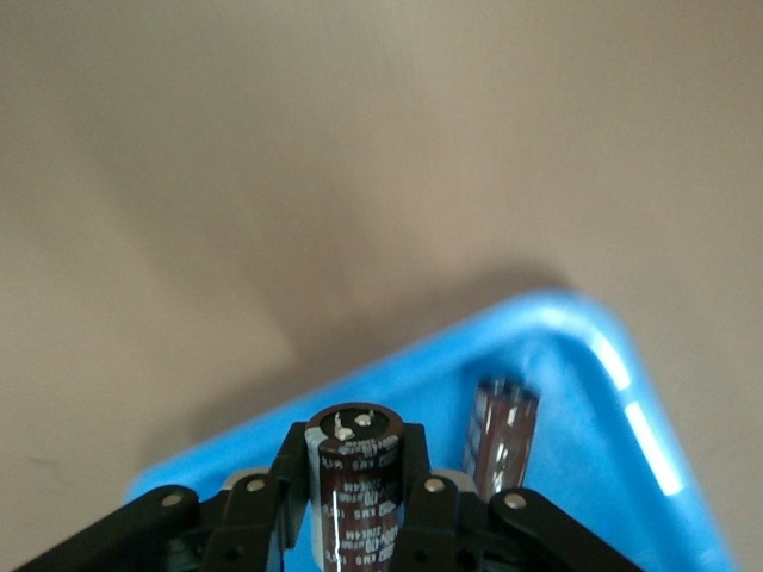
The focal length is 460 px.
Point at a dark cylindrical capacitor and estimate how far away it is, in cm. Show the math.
Pixel: (502, 423)
Endpoints: (468, 434), (530, 446)
Size in pixels = √((530 - 468)² + (446 - 434)²) = 63 px
Real size ≈ 2.8 cm
Depth = focal length × real size / size in pixels = 460 × 2.8 / 63 = 20.4 cm
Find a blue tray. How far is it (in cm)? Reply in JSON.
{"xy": [608, 459], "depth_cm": 22.6}
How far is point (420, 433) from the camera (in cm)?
15.3
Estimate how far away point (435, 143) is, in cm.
21.2
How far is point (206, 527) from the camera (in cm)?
10.7
